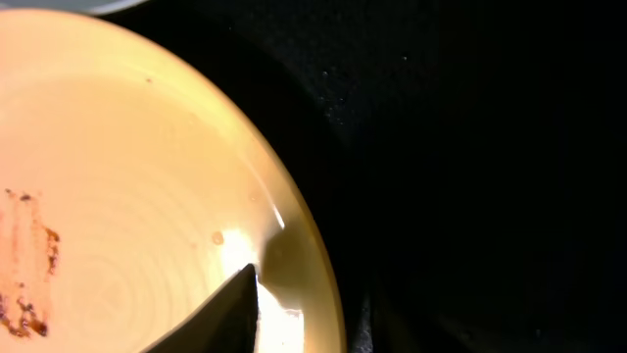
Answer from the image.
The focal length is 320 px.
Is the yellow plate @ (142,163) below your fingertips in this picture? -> no
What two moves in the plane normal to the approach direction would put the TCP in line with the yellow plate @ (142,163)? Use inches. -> left 2.2; up 1.2
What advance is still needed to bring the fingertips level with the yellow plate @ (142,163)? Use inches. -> 1.1
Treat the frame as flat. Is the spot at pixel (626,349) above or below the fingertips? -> below
